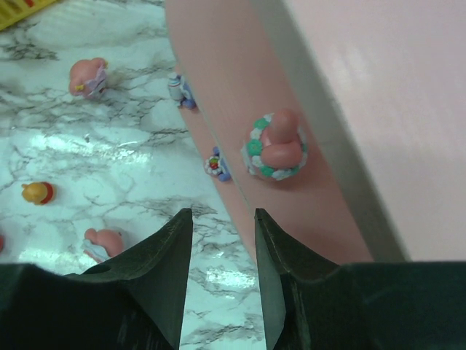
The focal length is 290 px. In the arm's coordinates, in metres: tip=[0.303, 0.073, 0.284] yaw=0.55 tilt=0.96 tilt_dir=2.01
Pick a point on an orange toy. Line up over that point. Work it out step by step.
Orange toy: at (39, 193)
Spot straight below the gripper: (202, 205)
Gap right in the picture ≈ -0.201 m
Gap up in the picture ≈ 0.019 m
Picture right, in the arm's axes = (cos(yaw), sin(yaw)) = (cos(0.55), sin(0.55)) = (0.853, 0.523)
Picture up, in the arm's axes = (-sin(yaw), cos(yaw)) = (-0.523, 0.853)
Move = gap right × picture right + gap up × picture up = -0.201 × (0.853, 0.523) + 0.019 × (-0.523, 0.853) = (-0.181, -0.089) m
Target = tip + move = (0.303, 0.073) + (-0.181, -0.089) = (0.122, -0.016) m
Length of the move = √((-0.181)² + (-0.089)²) = 0.202 m
Lined up already (within 0.02 m)? 0.202 ≥ 0.02, so no
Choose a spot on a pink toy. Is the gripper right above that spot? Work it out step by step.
Pink toy: at (88, 76)
Spot straight below the gripper: (202, 205)
Gap right in the picture ≈ -0.142 m
Gap up in the picture ≈ 0.161 m
Picture right, in the arm's axes = (cos(yaw), sin(yaw)) = (cos(0.55), sin(0.55)) = (0.853, 0.523)
Picture up, in the arm's axes = (-sin(yaw), cos(yaw)) = (-0.523, 0.853)
Move = gap right × picture right + gap up × picture up = -0.142 × (0.853, 0.523) + 0.161 × (-0.523, 0.853) = (-0.205, 0.063) m
Target = tip + move = (0.303, 0.073) + (-0.205, 0.063) = (0.098, 0.136) m
Length of the move = √((-0.205)² + 0.063²) = 0.214 m
Lined up (within 0.02 m)? 0.214 ≥ 0.02, so no
